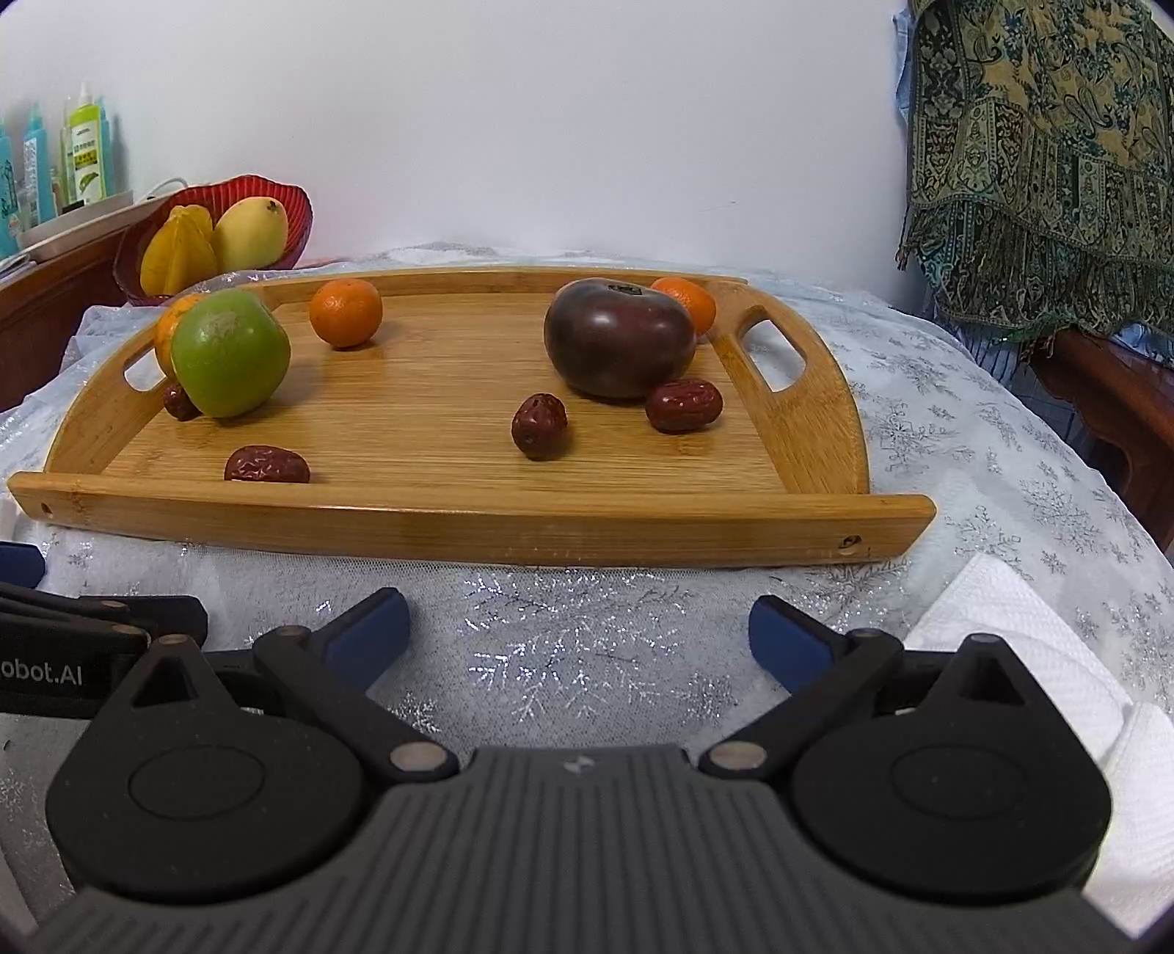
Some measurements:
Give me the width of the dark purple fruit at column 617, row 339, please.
I'd estimate 6.4 centimeters.
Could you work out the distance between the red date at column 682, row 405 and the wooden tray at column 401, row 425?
Around 11.4 centimeters.
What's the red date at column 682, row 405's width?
Probably around 2.1 centimeters.
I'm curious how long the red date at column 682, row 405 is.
It comes to about 3.1 centimeters.
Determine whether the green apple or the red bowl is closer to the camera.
the green apple
